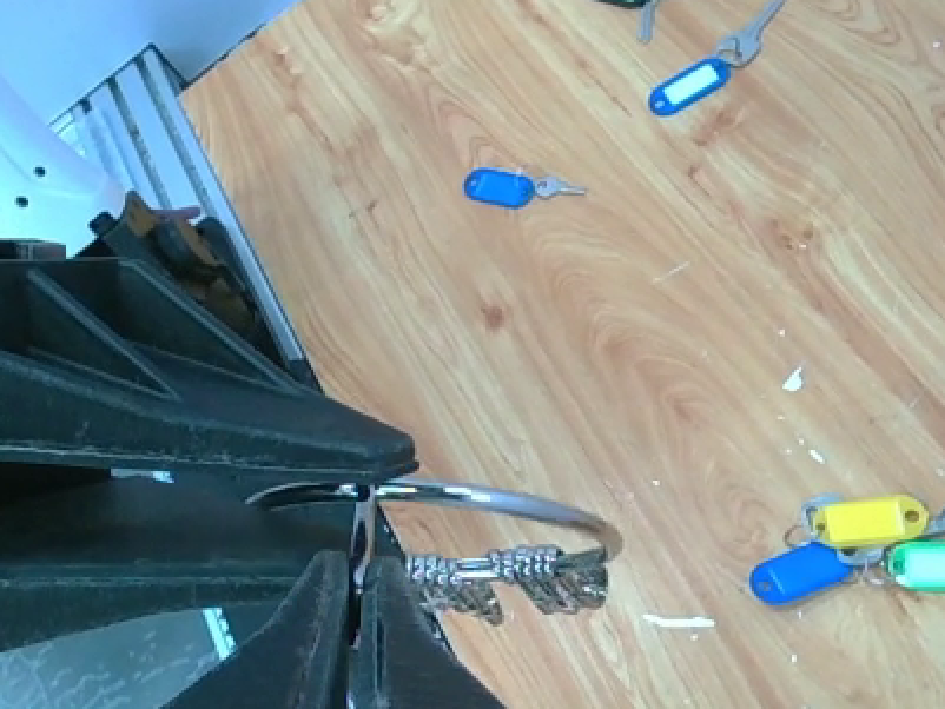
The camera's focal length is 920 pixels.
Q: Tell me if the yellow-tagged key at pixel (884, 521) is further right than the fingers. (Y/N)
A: Y
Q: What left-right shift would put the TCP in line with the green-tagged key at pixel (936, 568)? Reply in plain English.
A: It's 24.9 centimetres to the right.
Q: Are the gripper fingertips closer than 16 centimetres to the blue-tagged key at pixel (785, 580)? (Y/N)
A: N
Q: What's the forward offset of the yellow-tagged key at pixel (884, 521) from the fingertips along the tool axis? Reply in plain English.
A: That'd be 17.1 centimetres.
